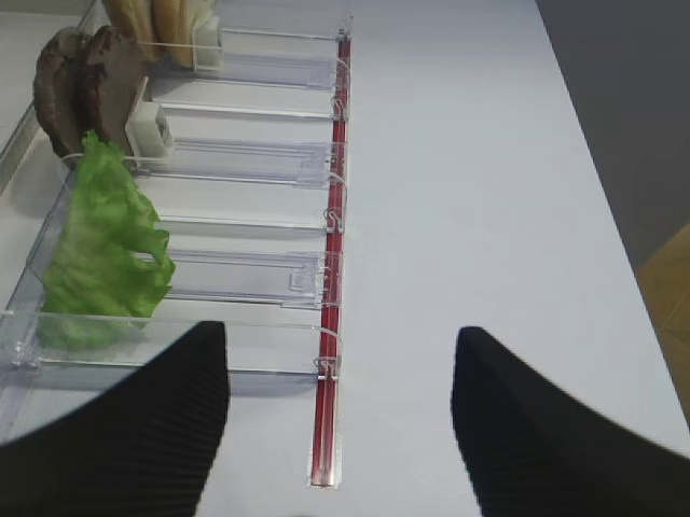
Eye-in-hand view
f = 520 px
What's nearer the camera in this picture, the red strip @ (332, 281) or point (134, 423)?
Closer: point (134, 423)
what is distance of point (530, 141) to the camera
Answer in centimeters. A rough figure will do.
43 centimetres from the camera.
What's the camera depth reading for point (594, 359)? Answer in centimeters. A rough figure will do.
Its depth is about 32 centimetres.
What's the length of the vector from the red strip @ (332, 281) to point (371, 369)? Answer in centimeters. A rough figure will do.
Approximately 6 centimetres.
